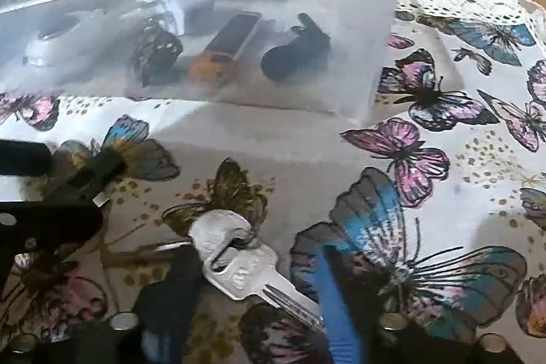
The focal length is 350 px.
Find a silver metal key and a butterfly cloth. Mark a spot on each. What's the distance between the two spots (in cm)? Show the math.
Silver metal key: at (240, 272), depth ≈ 11.7 cm
Butterfly cloth: at (476, 204), depth ≈ 13.2 cm
Difference in the image plane ≈ 10.6 cm
Depth difference = 13.2 − 11.7 = 1.5 cm
Distance = √(difference in the image plane² + depth difference²) = √(10.6² + 1.5²) = 10.7 cm
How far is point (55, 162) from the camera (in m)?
0.160
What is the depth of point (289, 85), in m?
0.166
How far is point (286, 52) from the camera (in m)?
0.151
